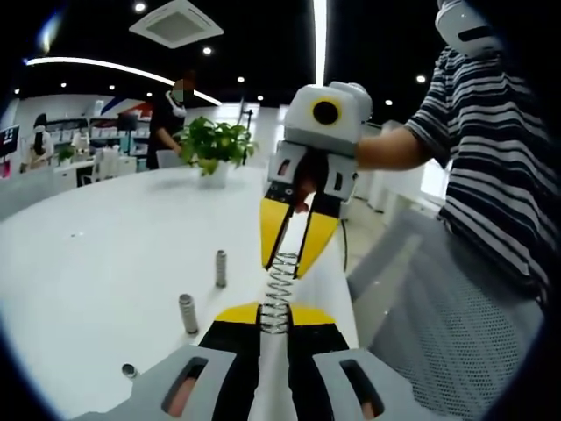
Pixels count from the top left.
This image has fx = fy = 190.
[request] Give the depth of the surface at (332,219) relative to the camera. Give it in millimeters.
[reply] ~131 millimeters
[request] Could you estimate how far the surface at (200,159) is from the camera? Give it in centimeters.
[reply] ~73.0 centimeters
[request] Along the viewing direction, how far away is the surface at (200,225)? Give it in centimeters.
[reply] ~42.2 centimeters
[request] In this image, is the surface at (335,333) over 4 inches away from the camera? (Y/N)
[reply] N
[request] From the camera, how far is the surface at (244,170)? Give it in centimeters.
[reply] ~153.0 centimeters
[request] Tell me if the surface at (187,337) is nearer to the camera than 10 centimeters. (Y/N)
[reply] N
